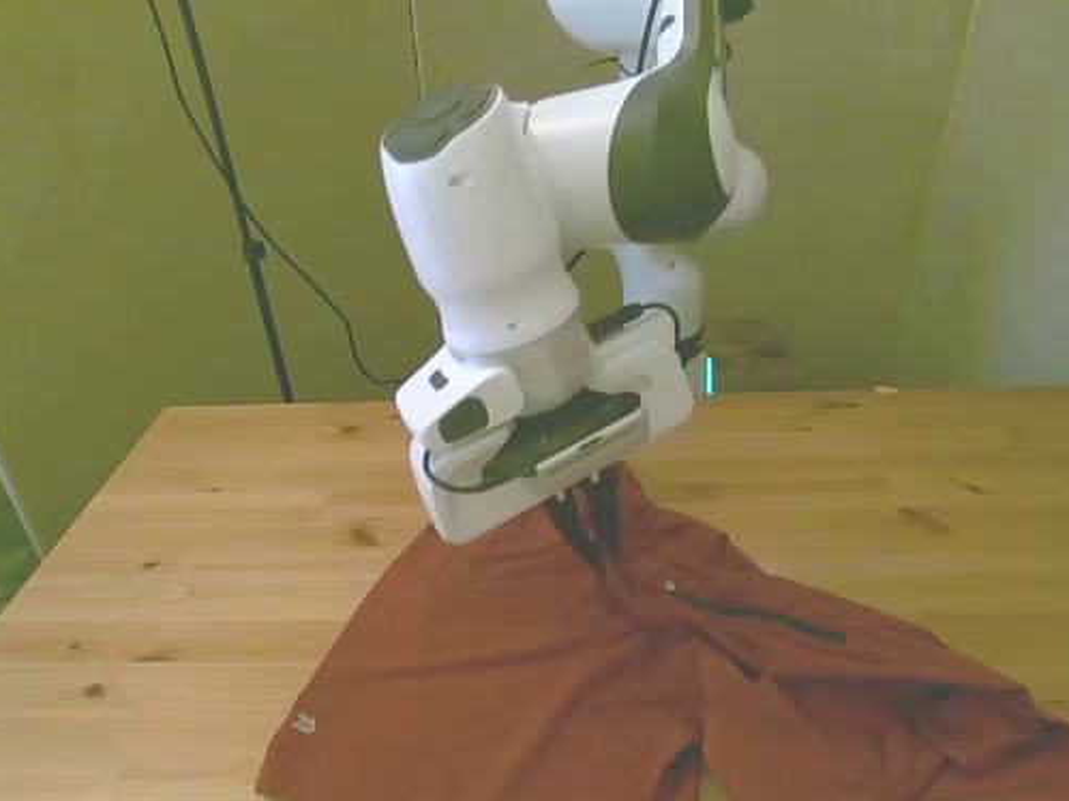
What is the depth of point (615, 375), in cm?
55.2
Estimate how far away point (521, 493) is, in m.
0.562
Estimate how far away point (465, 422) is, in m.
0.505
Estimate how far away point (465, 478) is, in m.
0.542
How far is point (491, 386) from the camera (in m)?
0.496
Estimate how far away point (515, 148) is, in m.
0.444
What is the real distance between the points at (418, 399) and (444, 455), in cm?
3.9
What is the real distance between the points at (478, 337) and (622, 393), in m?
0.122
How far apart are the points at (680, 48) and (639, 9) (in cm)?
11.0
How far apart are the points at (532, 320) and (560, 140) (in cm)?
10.9
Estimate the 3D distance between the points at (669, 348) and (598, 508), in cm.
12.7
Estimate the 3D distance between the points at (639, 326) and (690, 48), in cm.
17.0
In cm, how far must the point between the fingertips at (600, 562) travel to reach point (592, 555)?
2.4
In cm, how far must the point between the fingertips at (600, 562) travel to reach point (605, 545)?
2.6
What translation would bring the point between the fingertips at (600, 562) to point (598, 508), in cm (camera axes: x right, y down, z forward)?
-0.5, -4.4, -3.9
